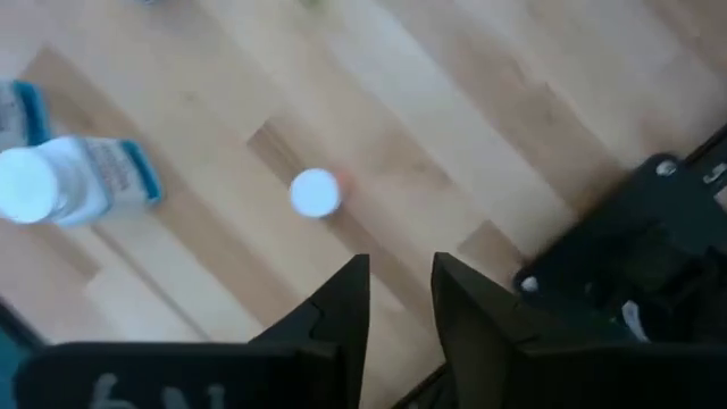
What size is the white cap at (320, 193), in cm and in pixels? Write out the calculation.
Actual span ≈ 2.9 cm
Edge pixels: (290, 193), (340, 193)
Apparent span = 340 - 290 = 50 px
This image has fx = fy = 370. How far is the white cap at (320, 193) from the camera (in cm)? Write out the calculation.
Distance = focal length × actual span / apparent span = 370 × 2.9 / 50 = 21.5 cm
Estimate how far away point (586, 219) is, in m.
0.24
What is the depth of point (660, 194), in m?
0.23
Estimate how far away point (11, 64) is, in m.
0.27
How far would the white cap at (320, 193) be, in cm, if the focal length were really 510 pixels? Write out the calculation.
Distance = focal length × actual span / apparent span = 510 × 2.9 / 50 = 29.6 cm
